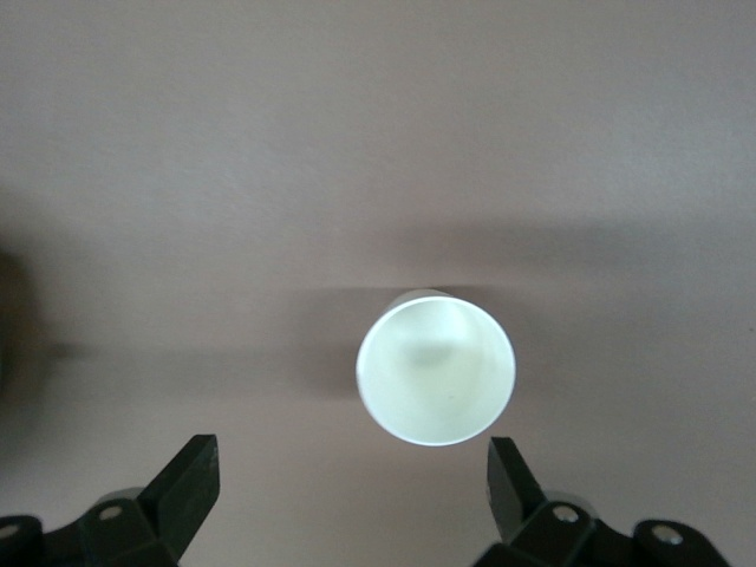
Range to the white cup in mm? Tell me briefly. About 307 mm from the camera.
what sideways move puts the gripper in line with the white cup in mm? Tell me briefly. Approximately 47 mm to the right.
Please tell me how far I should go up or down in the gripper frame to center on the white cup. I need it in mm. Tell me briefly. Go 4 mm up.
